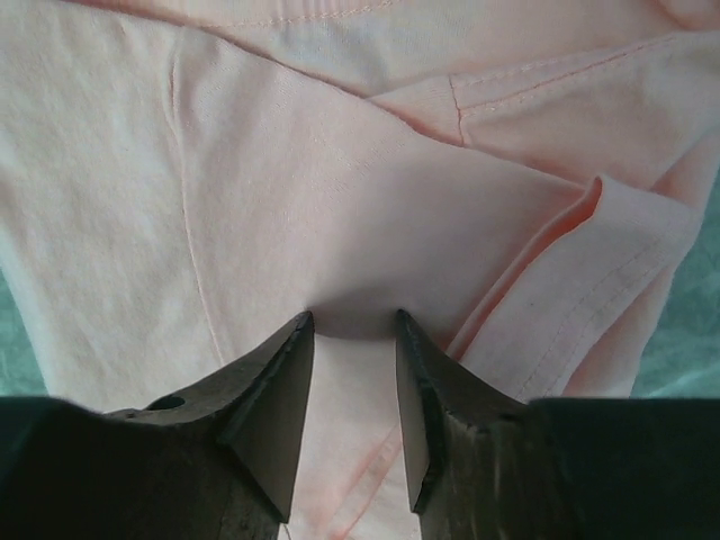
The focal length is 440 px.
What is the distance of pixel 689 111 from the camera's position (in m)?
0.113

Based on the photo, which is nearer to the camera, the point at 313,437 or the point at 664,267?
the point at 664,267

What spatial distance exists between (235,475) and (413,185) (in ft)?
0.303

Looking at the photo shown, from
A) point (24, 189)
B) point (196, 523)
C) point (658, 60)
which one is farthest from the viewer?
point (24, 189)

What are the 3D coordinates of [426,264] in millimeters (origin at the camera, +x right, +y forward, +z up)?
(18, 141, 1)

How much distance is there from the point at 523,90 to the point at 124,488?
12.2 cm

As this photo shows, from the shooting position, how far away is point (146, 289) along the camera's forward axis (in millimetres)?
166

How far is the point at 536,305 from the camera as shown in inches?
5.20

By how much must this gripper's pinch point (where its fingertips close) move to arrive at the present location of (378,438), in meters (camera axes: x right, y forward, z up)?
(0.009, 0.021, -0.047)

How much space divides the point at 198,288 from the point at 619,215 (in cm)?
13.9

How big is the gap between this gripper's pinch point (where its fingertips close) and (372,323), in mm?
8

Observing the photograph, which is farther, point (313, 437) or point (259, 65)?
point (313, 437)

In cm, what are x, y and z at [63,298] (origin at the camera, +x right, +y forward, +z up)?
(-12.3, 17.5, -1.2)

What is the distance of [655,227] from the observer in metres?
0.120

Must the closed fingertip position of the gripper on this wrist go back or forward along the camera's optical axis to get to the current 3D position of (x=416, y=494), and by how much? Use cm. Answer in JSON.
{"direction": "back", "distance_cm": 5.7}

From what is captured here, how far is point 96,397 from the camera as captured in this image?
7.51 inches

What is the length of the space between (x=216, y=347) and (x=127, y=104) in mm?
90

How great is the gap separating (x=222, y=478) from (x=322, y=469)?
0.127 m

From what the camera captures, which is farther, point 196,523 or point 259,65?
point 259,65

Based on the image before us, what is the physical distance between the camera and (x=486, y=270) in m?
0.138

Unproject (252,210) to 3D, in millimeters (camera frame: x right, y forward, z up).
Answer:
(-39, 148, 19)

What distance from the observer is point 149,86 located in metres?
0.139

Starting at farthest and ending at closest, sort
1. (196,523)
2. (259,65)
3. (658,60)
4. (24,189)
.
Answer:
(24,189) → (259,65) → (658,60) → (196,523)

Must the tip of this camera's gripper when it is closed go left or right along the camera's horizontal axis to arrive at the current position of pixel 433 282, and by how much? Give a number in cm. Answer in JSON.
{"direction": "right", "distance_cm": 2.6}

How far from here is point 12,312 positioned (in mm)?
188

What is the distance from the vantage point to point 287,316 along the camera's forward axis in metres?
0.159

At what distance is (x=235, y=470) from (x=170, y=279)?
110mm
